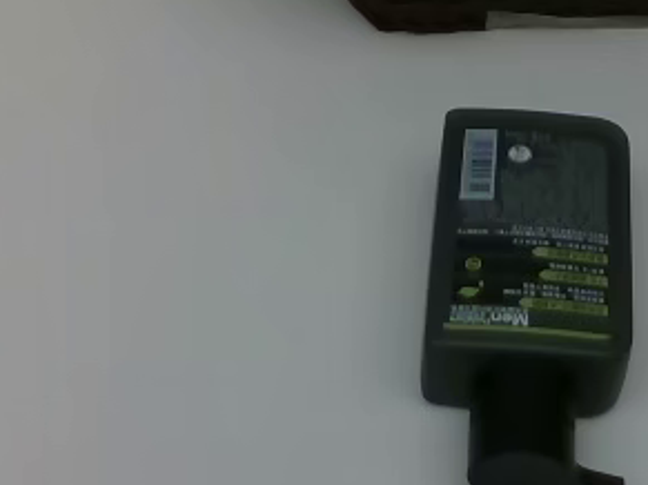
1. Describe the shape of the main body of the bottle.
It is roughly rectangular with rounded corners.
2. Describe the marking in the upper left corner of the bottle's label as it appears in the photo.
It is a barcode of dark lines on a pale rectangle.
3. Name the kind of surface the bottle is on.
A plain, pale surface
4. I want to know how far the dark green pump bottle at (x=528, y=263) is from the camera. Answer in a sentence.
It's roughly 41.6 centimetres from the lens.
5. Can you tell how far the point at (x=617, y=245) is from the camera? Tell me briefly.
About 42.1 centimetres.
